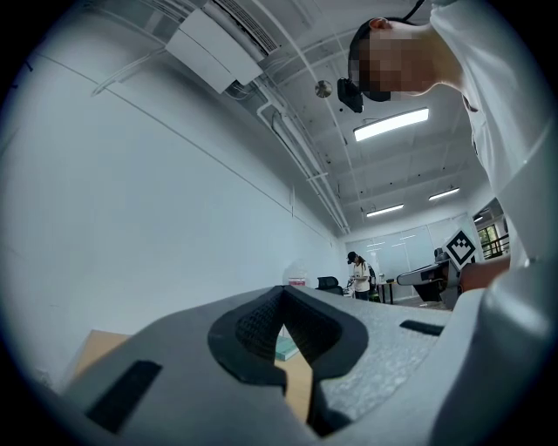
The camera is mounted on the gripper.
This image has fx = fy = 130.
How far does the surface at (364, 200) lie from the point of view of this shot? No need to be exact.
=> roughly 4.33 m
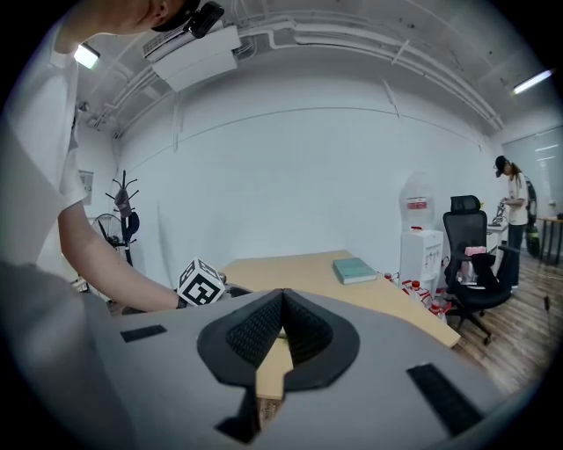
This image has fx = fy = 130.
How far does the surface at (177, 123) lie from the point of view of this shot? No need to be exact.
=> roughly 1.25 m
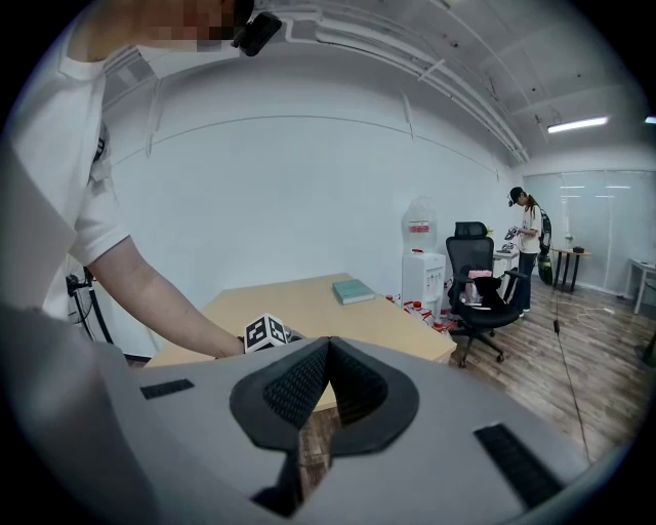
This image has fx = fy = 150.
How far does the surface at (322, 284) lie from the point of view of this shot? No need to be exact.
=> roughly 1.05 m
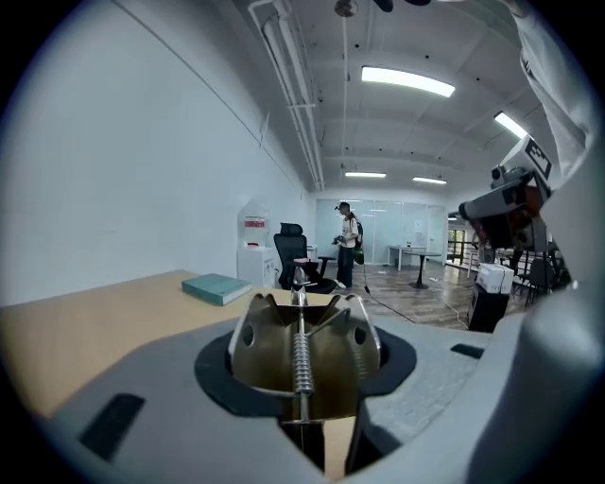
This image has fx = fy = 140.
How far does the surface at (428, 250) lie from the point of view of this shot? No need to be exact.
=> roughly 4.41 m
